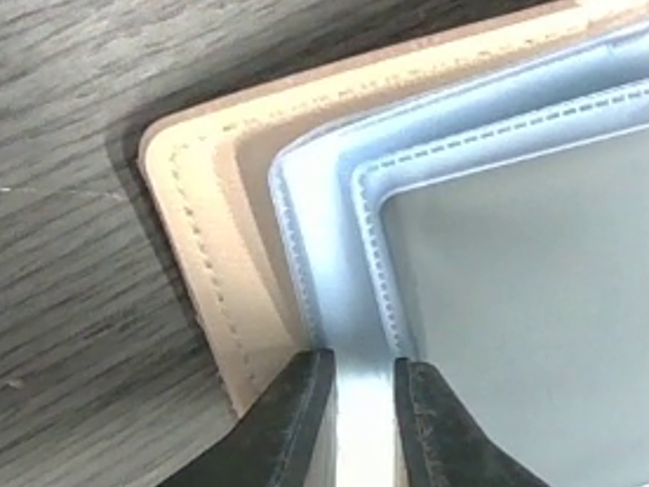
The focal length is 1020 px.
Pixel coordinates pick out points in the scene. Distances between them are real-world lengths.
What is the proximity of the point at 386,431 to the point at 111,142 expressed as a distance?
65 millimetres

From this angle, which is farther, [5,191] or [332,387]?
[332,387]

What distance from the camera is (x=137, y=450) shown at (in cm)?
14.1

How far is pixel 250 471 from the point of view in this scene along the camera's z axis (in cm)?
9.8

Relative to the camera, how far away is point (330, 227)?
13.5 centimetres

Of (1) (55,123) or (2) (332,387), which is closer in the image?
(1) (55,123)

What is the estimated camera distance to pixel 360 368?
150 mm

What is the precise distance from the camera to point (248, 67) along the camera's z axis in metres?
0.132

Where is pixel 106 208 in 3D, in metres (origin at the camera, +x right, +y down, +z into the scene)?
(-0.027, -0.004, 0.127)

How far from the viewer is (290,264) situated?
138 millimetres

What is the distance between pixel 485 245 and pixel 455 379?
24 mm

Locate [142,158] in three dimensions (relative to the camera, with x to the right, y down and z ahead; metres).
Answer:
(-0.022, -0.010, 0.125)

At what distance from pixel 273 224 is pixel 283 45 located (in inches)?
0.92

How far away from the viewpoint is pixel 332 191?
0.133 metres

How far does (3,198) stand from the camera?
4.70 inches

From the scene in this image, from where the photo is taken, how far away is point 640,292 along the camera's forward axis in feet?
0.472

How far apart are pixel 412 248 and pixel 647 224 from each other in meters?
0.033

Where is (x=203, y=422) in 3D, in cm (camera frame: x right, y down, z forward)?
(-1.7, 2.6, 14.6)
